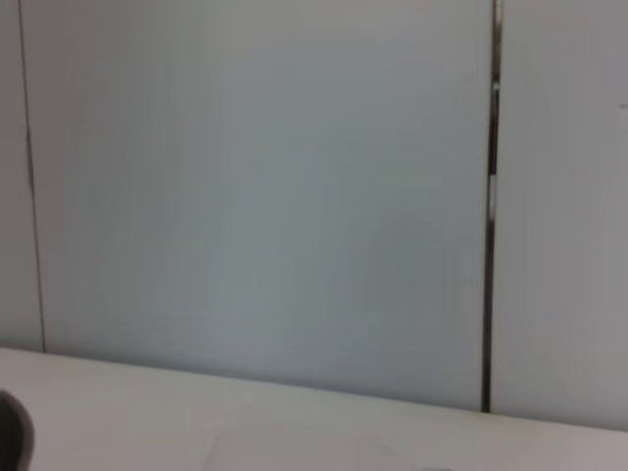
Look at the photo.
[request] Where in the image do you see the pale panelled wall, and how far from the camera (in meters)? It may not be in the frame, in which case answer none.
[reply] (294, 196), 0.45m
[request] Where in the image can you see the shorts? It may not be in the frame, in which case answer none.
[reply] none
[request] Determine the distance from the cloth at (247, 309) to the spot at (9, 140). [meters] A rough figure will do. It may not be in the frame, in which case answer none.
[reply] none
